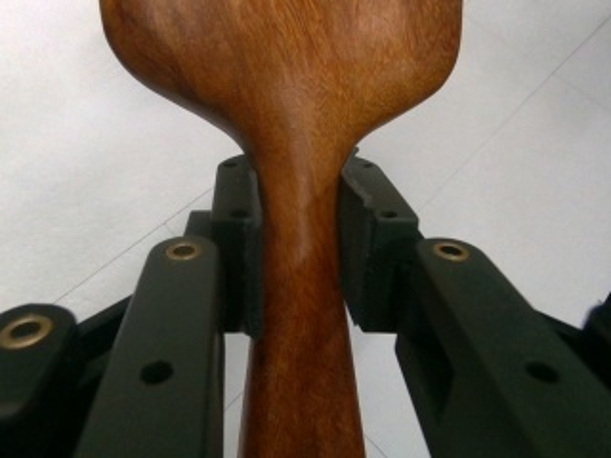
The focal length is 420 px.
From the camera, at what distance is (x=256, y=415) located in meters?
0.086

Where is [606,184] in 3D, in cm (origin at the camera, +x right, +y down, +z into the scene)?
(20.1, -3.0, 29.6)

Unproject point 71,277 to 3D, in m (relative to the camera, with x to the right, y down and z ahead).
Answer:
(-0.117, 0.024, 0.197)

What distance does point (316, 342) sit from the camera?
0.292ft

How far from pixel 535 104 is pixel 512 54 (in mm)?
51

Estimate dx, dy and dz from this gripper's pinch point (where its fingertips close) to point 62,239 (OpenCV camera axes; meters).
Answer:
(-0.122, 0.010, 0.097)

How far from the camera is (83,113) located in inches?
9.52

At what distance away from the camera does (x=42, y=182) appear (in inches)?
8.54

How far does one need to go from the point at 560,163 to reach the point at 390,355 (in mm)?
190

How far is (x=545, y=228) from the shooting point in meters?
0.269

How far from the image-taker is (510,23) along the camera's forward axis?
36.1 centimetres

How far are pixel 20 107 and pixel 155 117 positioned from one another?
81mm

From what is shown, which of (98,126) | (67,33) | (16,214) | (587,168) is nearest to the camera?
(16,214)

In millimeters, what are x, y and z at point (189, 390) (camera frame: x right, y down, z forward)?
(-14, 20, 50)

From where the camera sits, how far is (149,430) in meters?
0.044

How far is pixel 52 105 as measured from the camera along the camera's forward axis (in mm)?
240

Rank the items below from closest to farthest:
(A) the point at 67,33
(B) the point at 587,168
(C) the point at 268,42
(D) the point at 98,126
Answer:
(C) the point at 268,42 → (D) the point at 98,126 → (A) the point at 67,33 → (B) the point at 587,168

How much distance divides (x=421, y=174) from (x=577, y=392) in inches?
8.99

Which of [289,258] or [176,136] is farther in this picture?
[176,136]

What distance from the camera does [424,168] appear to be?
27.2 centimetres

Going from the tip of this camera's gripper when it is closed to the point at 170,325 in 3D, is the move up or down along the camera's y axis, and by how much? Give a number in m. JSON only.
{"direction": "down", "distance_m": 0.019}

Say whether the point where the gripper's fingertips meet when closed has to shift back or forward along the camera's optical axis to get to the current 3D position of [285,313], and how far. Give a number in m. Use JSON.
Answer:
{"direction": "back", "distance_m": 0.018}

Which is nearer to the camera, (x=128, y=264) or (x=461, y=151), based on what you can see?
(x=128, y=264)

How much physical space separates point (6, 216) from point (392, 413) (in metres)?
0.220

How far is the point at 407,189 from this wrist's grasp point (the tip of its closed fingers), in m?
0.169

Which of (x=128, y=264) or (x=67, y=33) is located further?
(x=67, y=33)

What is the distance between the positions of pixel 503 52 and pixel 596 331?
0.334m
